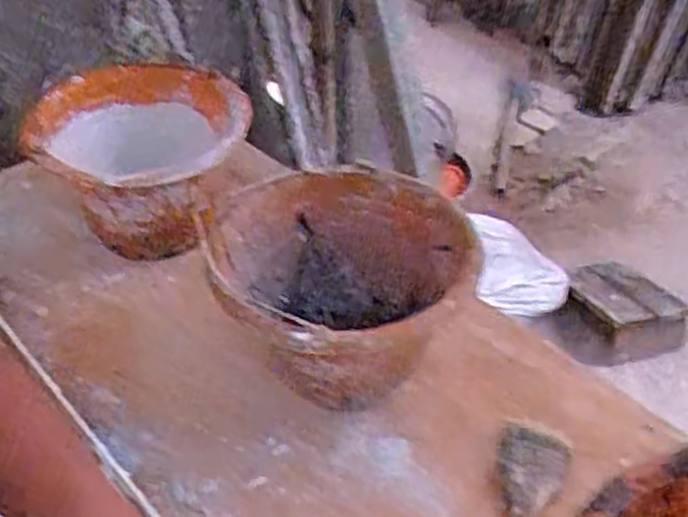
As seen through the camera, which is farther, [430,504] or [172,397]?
[172,397]

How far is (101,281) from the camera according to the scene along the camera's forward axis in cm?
90.1

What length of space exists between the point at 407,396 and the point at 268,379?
0.471ft

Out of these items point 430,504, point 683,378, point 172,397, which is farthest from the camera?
point 683,378

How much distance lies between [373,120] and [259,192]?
2.520 feet

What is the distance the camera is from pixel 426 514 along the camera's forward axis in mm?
648

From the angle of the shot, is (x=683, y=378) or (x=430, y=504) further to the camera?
(x=683, y=378)

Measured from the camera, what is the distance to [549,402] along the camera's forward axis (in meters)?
0.751

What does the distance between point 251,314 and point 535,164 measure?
5.926 feet

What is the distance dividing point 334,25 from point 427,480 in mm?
886

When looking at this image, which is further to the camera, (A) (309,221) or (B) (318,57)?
(B) (318,57)

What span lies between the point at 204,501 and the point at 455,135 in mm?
1342

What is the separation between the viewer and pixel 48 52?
41.28 inches

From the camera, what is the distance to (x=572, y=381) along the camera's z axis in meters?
0.763

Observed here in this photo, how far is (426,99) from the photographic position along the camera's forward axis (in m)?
1.730

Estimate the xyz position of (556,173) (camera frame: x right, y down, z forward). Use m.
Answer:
(0.642, -0.257, 2.221)

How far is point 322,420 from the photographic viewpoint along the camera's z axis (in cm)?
72.4

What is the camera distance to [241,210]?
0.761 m

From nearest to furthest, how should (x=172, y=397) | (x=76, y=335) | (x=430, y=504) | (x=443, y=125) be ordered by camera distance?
1. (x=430, y=504)
2. (x=172, y=397)
3. (x=76, y=335)
4. (x=443, y=125)

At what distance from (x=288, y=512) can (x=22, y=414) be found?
27.5cm

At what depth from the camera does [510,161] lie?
2.303 metres

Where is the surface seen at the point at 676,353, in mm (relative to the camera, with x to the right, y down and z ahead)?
(757, 216, 1673)

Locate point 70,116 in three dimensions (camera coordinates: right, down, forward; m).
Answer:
(-0.332, -0.173, 0.891)
